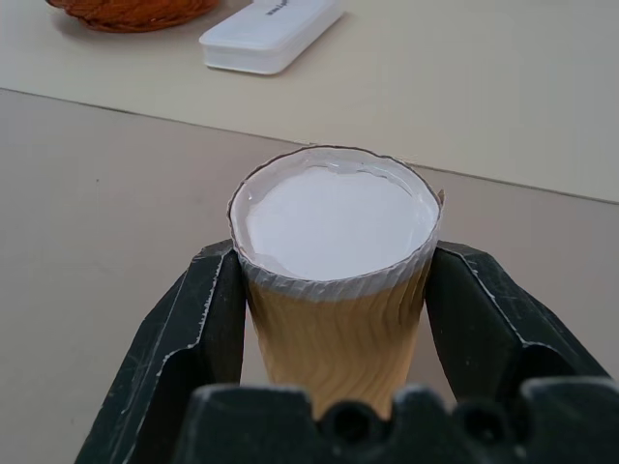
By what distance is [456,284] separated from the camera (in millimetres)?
79

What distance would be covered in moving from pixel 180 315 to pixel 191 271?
0.016 m

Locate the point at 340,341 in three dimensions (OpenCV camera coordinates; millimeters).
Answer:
(8, 25, 85)

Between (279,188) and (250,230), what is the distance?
1.7cm

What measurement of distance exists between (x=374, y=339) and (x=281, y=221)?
36 millimetres

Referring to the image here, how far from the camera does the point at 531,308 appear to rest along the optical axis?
0.065m

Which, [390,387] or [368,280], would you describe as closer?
[368,280]

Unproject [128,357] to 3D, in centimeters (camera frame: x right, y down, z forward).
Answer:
(-2.8, 2.1, 6.1)

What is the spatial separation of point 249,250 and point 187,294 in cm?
2.1

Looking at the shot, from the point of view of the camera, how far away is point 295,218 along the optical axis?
9.6 centimetres

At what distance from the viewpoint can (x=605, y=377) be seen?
61mm

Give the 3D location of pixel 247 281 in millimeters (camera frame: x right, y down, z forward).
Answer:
(-13, 13, 91)

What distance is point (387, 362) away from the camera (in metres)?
0.093

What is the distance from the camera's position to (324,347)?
0.086 meters

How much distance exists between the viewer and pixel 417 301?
91 millimetres

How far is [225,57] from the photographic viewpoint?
35.0 cm

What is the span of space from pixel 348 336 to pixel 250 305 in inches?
1.09

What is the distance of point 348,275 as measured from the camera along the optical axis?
7.9 centimetres

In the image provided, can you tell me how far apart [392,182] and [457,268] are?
33 mm
